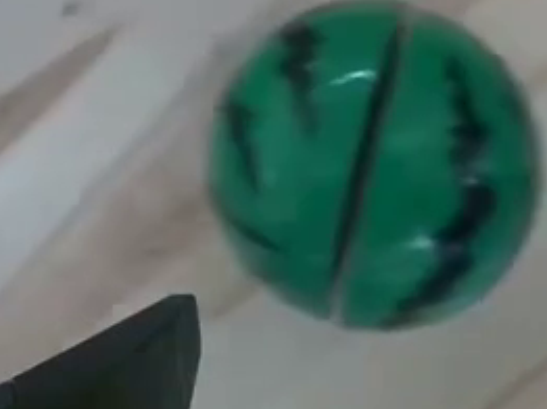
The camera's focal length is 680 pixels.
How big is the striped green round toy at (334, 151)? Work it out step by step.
True span ~ 5.6 cm
Edge pixels: (220, 113), (531, 217)
Span in the image = sqrt((531 - 220)**2 + (217 - 113)**2) = 328 px
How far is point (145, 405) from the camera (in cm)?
8.4
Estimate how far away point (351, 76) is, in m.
0.106
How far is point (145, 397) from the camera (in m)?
0.084
